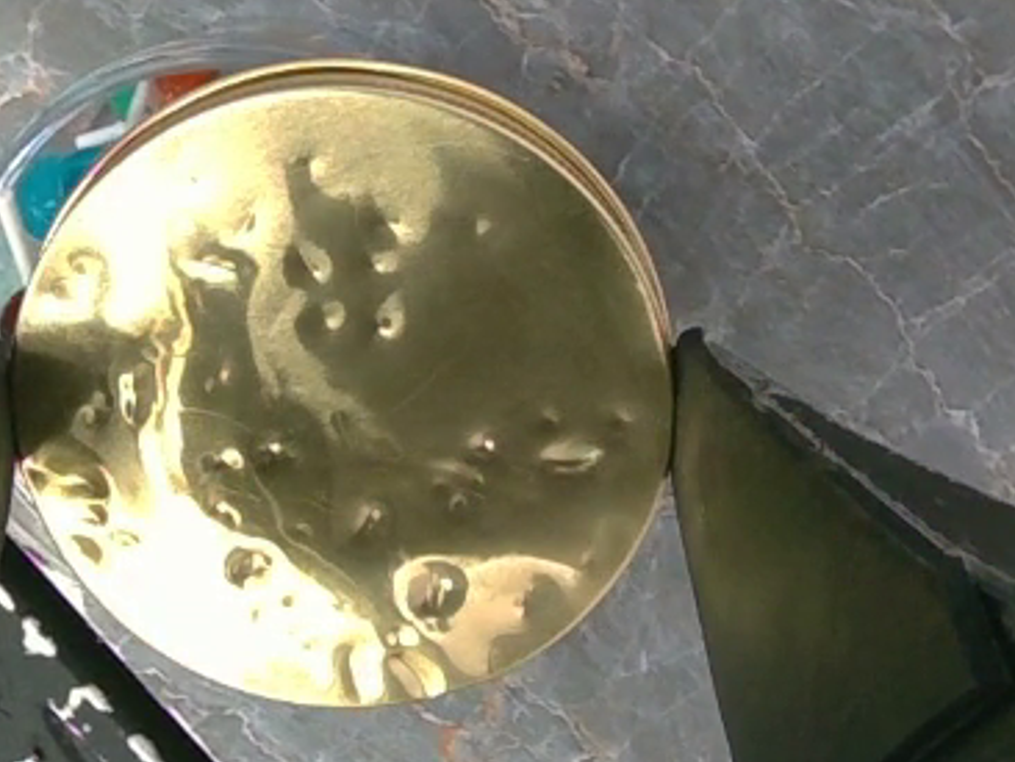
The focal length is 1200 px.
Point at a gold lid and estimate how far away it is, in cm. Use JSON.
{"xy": [345, 408], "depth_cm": 14.4}
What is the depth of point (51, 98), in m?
0.217
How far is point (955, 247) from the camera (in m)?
0.219
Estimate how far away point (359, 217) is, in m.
0.139
